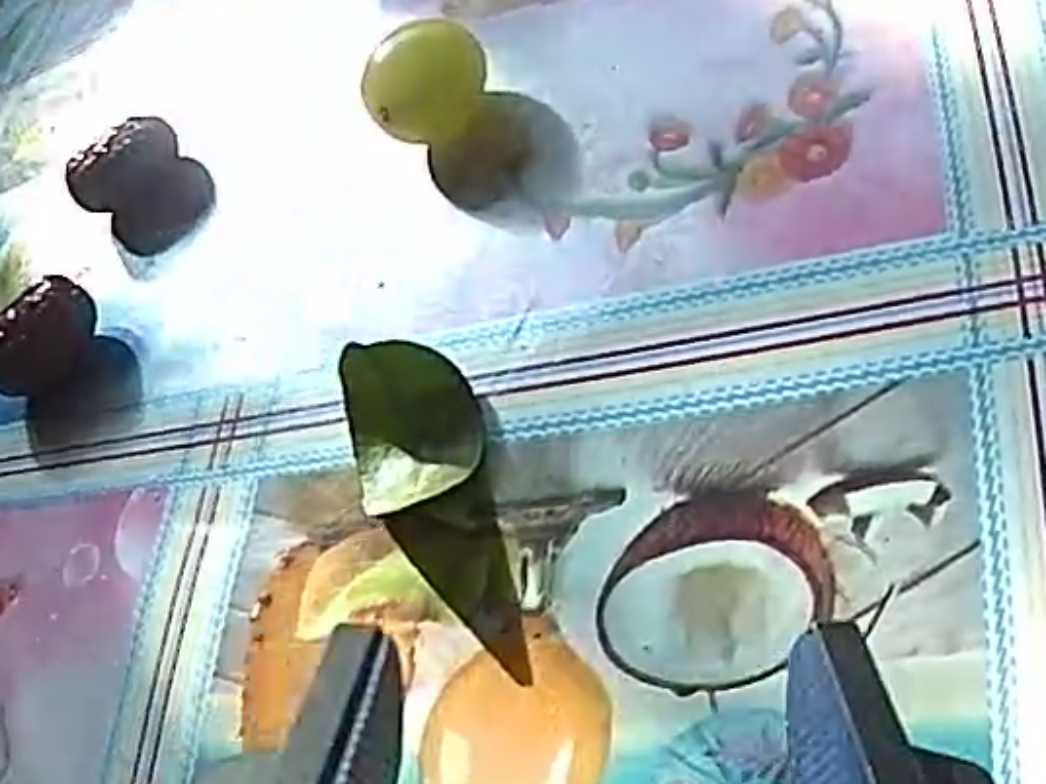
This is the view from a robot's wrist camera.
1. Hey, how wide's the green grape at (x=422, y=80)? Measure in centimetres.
2.4 cm
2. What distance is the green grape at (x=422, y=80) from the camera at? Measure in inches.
8.8 in
